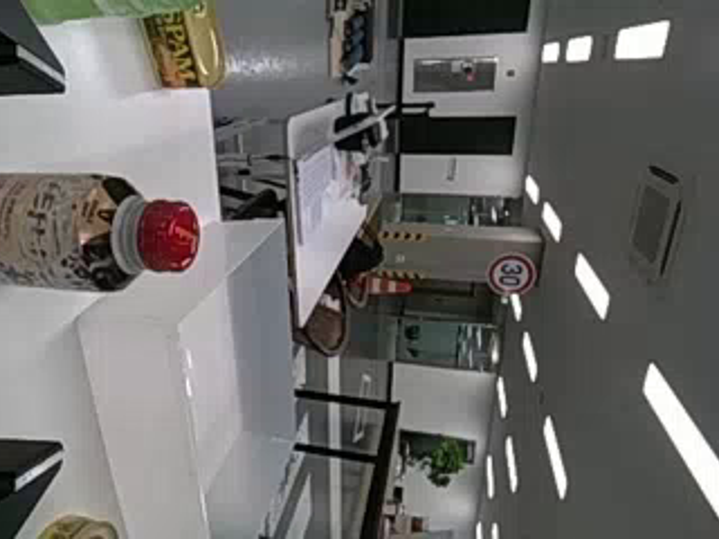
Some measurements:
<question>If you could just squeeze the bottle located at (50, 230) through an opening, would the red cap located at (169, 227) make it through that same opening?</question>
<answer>yes</answer>
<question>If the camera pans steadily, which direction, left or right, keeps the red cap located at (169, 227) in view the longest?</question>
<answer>left</answer>
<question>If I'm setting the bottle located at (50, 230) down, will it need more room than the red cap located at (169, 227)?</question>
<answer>yes</answer>
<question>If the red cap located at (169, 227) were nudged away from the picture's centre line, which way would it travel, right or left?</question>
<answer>left</answer>
